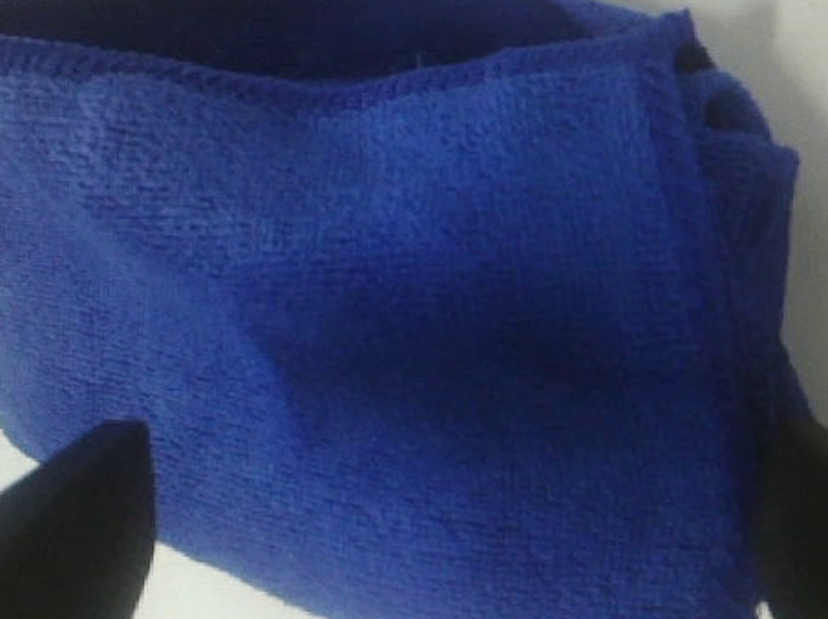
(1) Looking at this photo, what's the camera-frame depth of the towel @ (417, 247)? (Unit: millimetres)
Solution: 125 millimeters
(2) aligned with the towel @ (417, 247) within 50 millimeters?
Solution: yes
